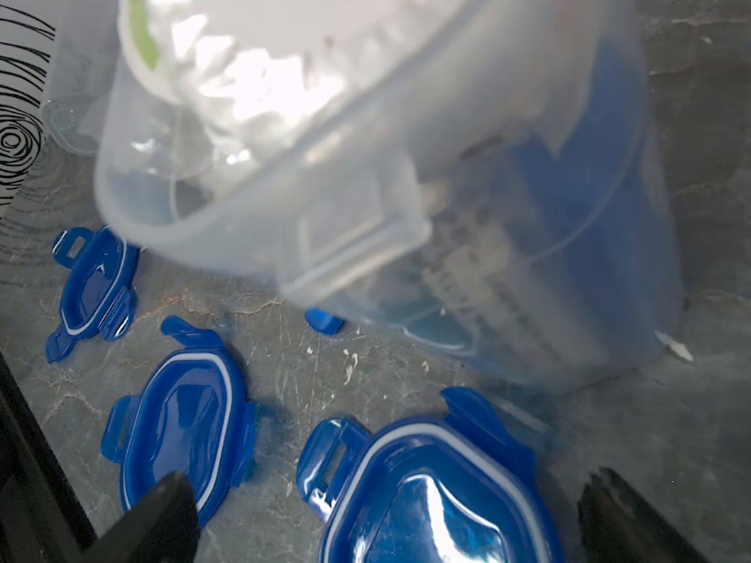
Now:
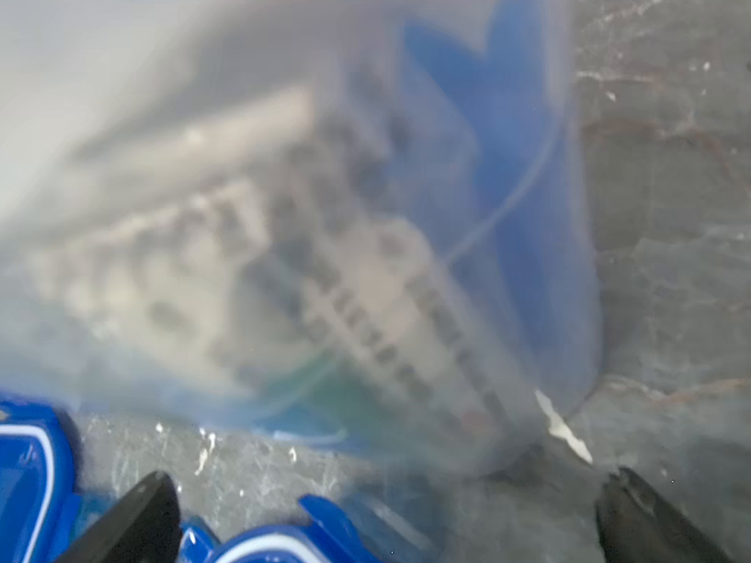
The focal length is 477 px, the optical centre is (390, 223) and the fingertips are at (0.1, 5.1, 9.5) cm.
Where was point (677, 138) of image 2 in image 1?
out of view
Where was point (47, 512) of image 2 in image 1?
[230, 415]
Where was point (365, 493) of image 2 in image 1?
[490, 393]
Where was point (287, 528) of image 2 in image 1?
[429, 418]
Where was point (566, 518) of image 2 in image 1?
[669, 405]
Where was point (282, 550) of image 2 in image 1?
[427, 434]
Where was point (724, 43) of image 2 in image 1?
out of view
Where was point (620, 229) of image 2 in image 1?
[717, 163]
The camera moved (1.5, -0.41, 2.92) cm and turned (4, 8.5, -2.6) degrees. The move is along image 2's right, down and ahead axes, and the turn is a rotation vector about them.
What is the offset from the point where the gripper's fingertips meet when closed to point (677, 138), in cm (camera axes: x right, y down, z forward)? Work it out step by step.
In image 1: out of view, so can't triangulate
Depth by eye ~ 14.4 cm
Right of the camera ~ 8.7 cm
Down from the camera ~ -2.4 cm
Offset = (right, down, depth) - fingertips = (8.7, -2.4, 14.4) - (0.1, 5.1, 9.5) = (8.6, -7.5, 4.9) cm
If I closed now, would that point be between the fingertips? no
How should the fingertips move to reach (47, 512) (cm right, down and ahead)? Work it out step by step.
In image 1: (230, 415)
Lens distortion: small
With the camera's turn undone = (230, 415) rotated by (-4, -8.5, 2.6) degrees = (129, 460)
Parallax in x = 129 - 47 = 82 px
Pixels from centre = 129 - 390 = -261 px
Depth = (focal length * move right - pixels from centre * move ahead) / parallax = (477 * 1.5 - (-261) * 2.92) / 82 = (715.5 - (-762.12)) / 82 = 1477.62 / 82 = 18.0 cm
Right of the camera ~ -13.0 cm
Down from the camera ~ 10.2 cm
Offset = (right, down, depth) - fingertips = (-13.0, 10.2, 18.0) - (0.1, 5.1, 9.5) = (-13.1, 5.1, 8.5) cm
If I closed now, would that point be between the fingertips? no
